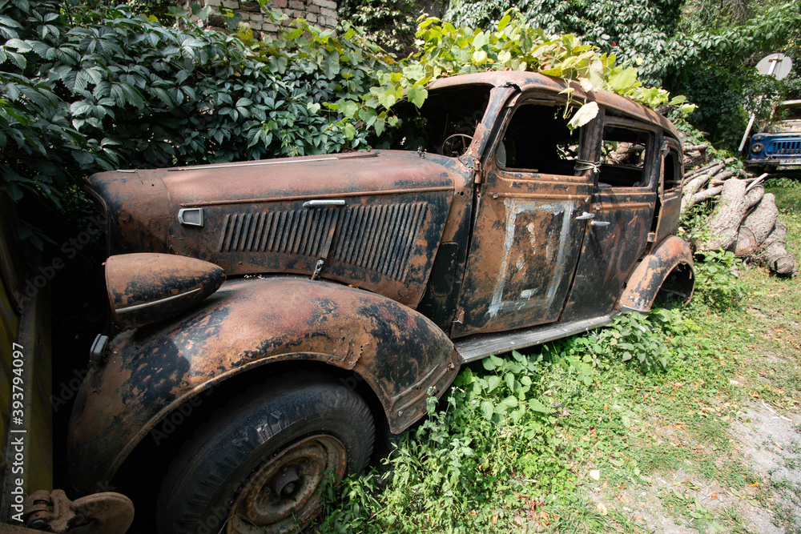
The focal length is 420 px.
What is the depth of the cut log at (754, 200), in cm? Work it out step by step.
Opposite edges: (761, 185), (746, 214)
Real span ≈ 49.3 cm
Span in pixels = √((761 − 746)² + (214 − 185)²) = 33 px
Depth = focal length × real span ÷ span in pixels = 420 × 49.3 ÷ 33 = 627.5 cm
